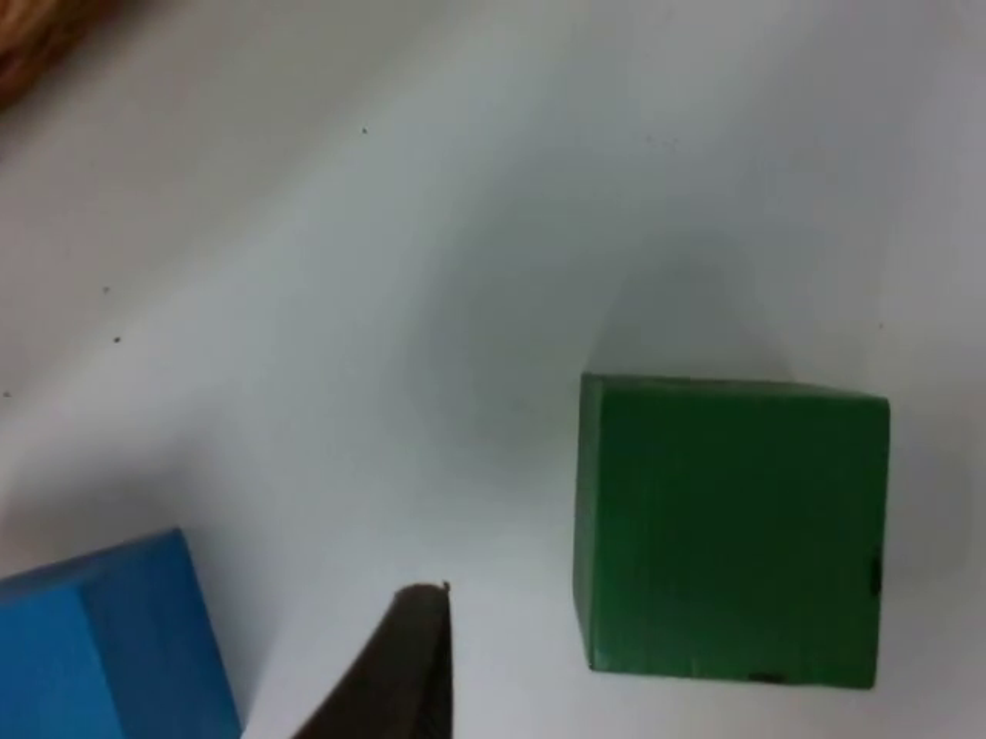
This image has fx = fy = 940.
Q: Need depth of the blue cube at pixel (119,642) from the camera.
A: 0.174 m
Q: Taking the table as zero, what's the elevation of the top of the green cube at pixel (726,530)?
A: 0.050 m
